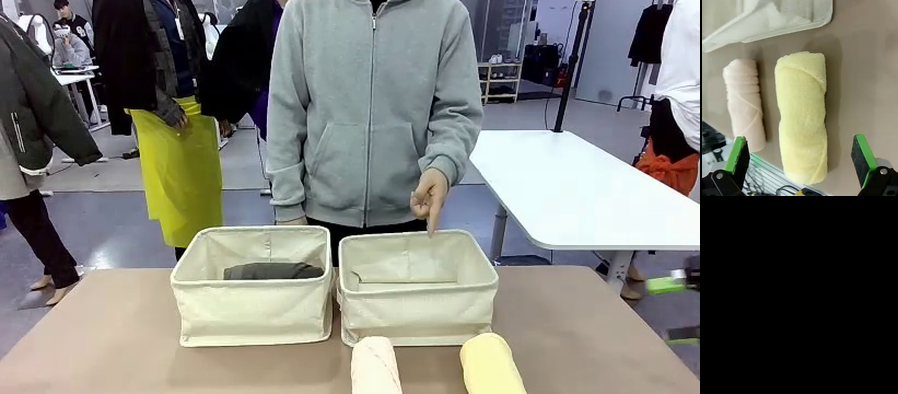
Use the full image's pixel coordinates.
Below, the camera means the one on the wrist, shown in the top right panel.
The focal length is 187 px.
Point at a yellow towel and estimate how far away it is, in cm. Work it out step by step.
Position in the image: (802, 113)
Edges: (780, 118), (825, 117)
Apparent size = sqrt((825 - 780)^2 + (118 - 117)^2) = 45 px
Actual size ≈ 6.8 cm
Distance from the camera = focal length * actual size / apparent size = 187 * 6.8 / 45 = 28.3 cm
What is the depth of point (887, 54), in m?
0.23
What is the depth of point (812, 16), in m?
0.26
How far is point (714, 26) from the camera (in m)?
0.39
